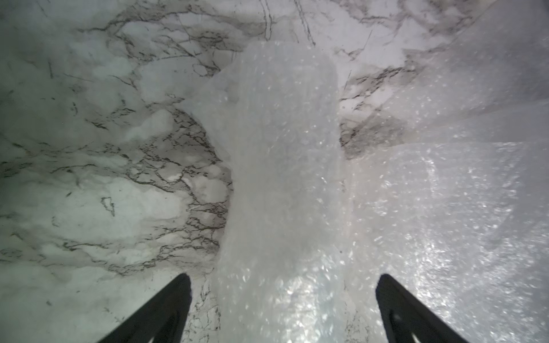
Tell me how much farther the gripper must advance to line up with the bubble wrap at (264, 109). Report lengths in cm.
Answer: around 6.0 cm
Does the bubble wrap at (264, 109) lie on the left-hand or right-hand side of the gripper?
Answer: left
